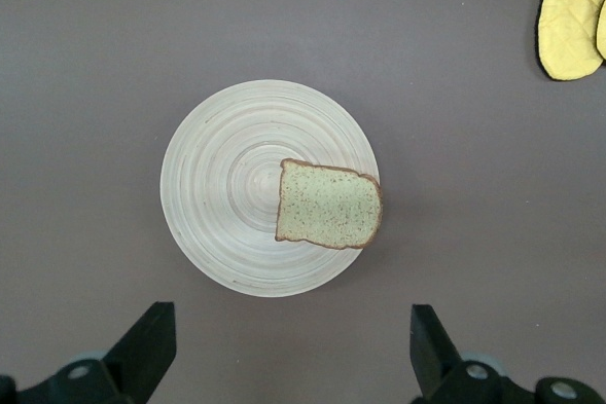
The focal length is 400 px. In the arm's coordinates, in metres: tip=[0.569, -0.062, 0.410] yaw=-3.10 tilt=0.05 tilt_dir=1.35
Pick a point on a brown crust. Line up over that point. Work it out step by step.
Brown crust: at (299, 162)
Spot straight below the gripper: (316, 170)
Error right in the picture ~ -0.023 m
Error up in the picture ~ 0.010 m
Picture right, in the arm's axes = (cos(yaw), sin(yaw)) = (cos(-3.10), sin(-3.10)) = (-0.999, -0.042)
Picture up, in the arm's axes = (-sin(yaw), cos(yaw)) = (0.042, -0.999)
Move = error right * picture right + error up * picture up = -0.023 * (-0.999, -0.042) + 0.010 * (0.042, -0.999) = (0.023, -0.009) m
Goal = tip + move = (0.569, -0.062) + (0.023, -0.009) = (0.592, -0.071) m
Distance to move = sqrt(0.023**2 + (-0.009)**2) = 0.025 m
Lined up before the move (within 0.02 m)? 0.025 >= 0.02, so no
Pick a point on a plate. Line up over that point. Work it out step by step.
Plate: at (226, 151)
Spot straight below the gripper: (316, 170)
Error right in the picture ~ -0.125 m
Error up in the picture ~ 0.027 m
Picture right, in the arm's axes = (cos(yaw), sin(yaw)) = (cos(-3.10), sin(-3.10)) = (-0.999, -0.042)
Picture up, in the arm's axes = (-sin(yaw), cos(yaw)) = (0.042, -0.999)
Move = error right * picture right + error up * picture up = -0.125 * (-0.999, -0.042) + 0.027 * (0.042, -0.999) = (0.126, -0.022) m
Goal = tip + move = (0.569, -0.062) + (0.126, -0.022) = (0.695, -0.084) m
Distance to move = sqrt(0.126**2 + (-0.022)**2) = 0.128 m
Lined up before the move (within 0.02 m)? 0.128 >= 0.02, so no
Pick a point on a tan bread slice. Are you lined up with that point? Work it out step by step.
Tan bread slice: at (329, 208)
Spot straight below the gripper: (316, 170)
Error right in the picture ~ 0.017 m
Error up in the picture ~ -0.051 m
Picture right, in the arm's axes = (cos(yaw), sin(yaw)) = (cos(-3.10), sin(-3.10)) = (-0.999, -0.042)
Picture up, in the arm's axes = (-sin(yaw), cos(yaw)) = (0.042, -0.999)
Move = error right * picture right + error up * picture up = 0.017 * (-0.999, -0.042) + (-0.051) * (0.042, -0.999) = (-0.019, 0.050) m
Goal = tip + move = (0.569, -0.062) + (-0.019, 0.050) = (0.550, -0.012) m
Distance to move = sqrt((-0.019)**2 + 0.050**2) = 0.053 m
Lined up (within 0.02 m)? 0.053 >= 0.02, so no
